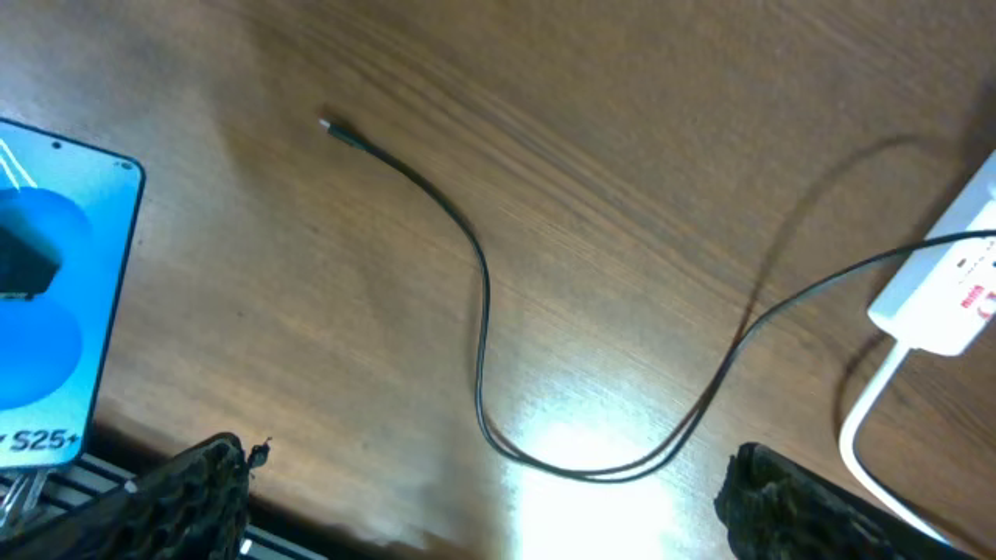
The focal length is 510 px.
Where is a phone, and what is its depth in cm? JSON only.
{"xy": [70, 184], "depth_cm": 24.4}
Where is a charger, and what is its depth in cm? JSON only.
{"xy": [931, 308], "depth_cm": 34.1}
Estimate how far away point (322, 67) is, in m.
0.323
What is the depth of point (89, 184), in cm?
24.9
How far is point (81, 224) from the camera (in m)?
0.246
